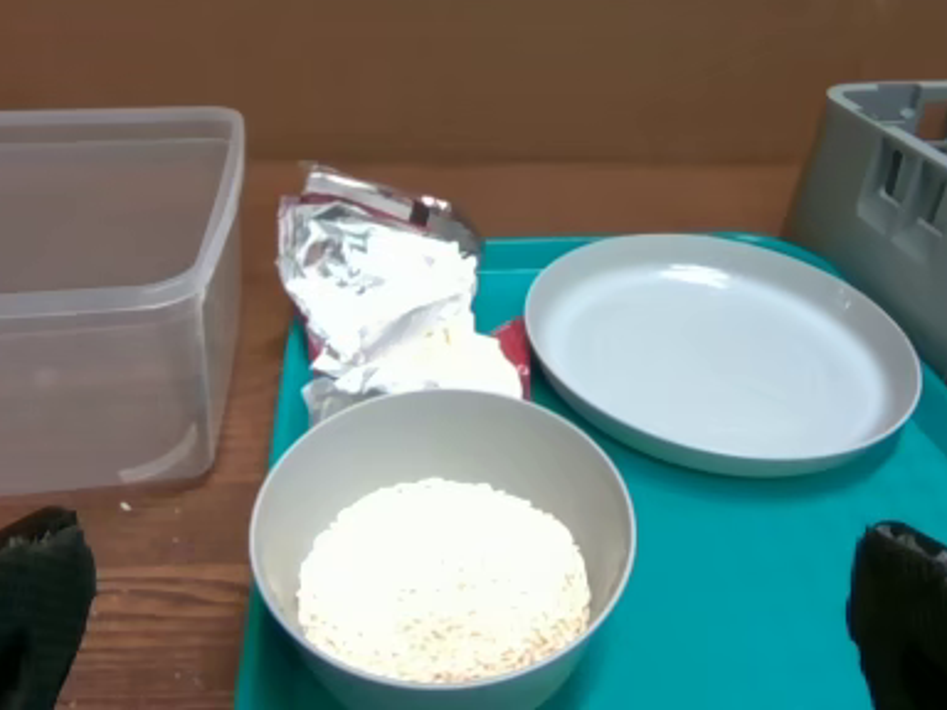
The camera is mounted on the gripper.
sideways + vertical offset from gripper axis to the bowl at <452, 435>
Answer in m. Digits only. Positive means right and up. (-0.008, -0.117)
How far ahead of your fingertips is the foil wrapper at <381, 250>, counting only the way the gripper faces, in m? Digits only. 0.282
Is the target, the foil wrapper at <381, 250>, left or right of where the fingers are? left
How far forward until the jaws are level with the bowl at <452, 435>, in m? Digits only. 0.174
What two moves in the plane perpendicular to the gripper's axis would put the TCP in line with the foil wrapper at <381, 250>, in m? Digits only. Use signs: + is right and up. (-0.046, -0.090)
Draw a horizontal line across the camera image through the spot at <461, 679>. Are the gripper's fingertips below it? no
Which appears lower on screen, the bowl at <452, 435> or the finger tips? the finger tips
